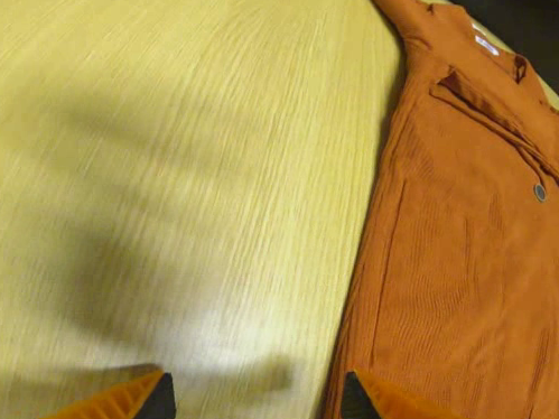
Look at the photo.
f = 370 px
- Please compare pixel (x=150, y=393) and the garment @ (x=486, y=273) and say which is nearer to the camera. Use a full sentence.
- Of pixel (x=150, y=393) and the garment @ (x=486, y=273), the camera is closer to pixel (x=150, y=393).
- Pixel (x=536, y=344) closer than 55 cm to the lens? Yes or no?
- Yes
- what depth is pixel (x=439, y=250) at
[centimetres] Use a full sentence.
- Measured from the camera, pixel (x=439, y=250) is 21.8 cm away.
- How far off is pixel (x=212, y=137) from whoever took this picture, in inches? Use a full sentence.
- Looking through the camera, pixel (x=212, y=137) is about 7.1 in away.
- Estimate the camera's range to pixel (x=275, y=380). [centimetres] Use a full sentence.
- Pixel (x=275, y=380) has a depth from the camera of 15.1 cm.
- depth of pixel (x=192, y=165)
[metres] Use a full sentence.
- The depth of pixel (x=192, y=165) is 0.171 m.
